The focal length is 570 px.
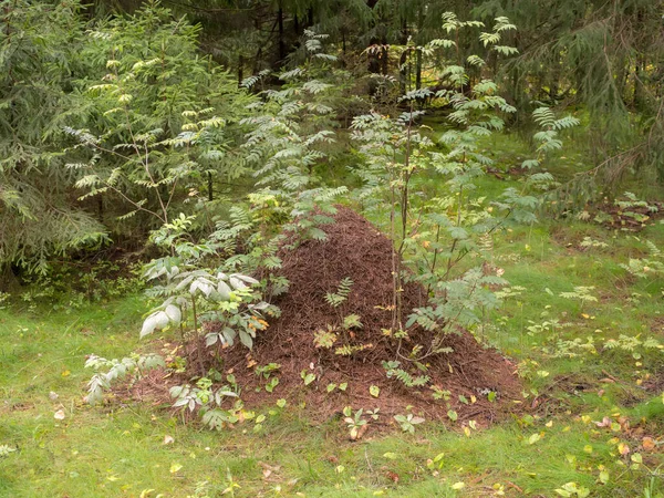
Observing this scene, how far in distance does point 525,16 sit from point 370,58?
3476 mm

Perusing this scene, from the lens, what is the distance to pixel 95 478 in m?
3.57

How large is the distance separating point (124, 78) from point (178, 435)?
10.1 feet

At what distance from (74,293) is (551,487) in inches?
212

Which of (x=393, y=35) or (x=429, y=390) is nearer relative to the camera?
(x=429, y=390)

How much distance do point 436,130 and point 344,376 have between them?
9.57 meters

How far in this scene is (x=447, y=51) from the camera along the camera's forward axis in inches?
373

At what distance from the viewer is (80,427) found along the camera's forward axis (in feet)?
13.6

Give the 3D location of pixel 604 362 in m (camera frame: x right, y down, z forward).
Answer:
(2.48, 1.03, 5.17)

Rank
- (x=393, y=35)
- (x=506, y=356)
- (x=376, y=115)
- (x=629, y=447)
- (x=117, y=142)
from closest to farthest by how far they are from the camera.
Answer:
(x=629, y=447)
(x=376, y=115)
(x=506, y=356)
(x=117, y=142)
(x=393, y=35)

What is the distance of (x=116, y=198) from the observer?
22.6 feet

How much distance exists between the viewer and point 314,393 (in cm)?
439

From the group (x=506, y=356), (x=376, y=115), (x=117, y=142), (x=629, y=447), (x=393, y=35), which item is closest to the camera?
(x=629, y=447)

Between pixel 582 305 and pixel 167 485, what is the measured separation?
4.87 meters

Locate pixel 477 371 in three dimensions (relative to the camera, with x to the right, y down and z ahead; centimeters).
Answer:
(122, 102, 475)

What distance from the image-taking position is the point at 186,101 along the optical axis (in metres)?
6.15

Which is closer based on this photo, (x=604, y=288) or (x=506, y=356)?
(x=506, y=356)

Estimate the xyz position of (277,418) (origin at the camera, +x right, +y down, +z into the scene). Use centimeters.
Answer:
(-40, 125, 418)

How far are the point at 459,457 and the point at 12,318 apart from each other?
15.7 ft

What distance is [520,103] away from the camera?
888cm

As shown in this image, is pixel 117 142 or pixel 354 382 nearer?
pixel 354 382

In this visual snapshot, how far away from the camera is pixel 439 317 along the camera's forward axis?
449 cm

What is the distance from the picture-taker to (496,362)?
5.04 meters
